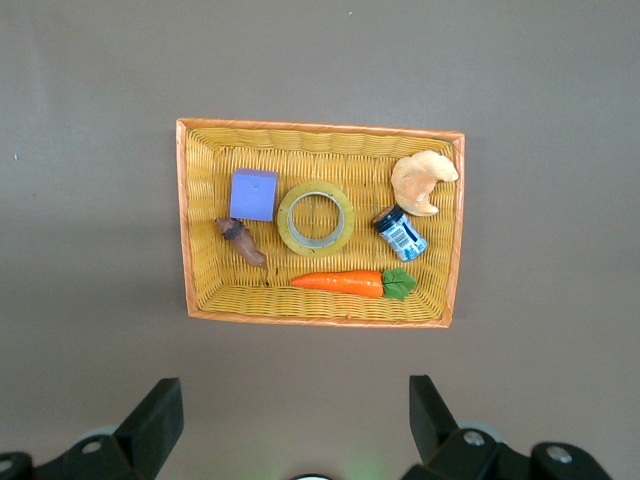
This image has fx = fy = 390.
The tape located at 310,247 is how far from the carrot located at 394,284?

137 mm.

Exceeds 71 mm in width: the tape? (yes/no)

Yes.

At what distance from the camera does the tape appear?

565 mm.

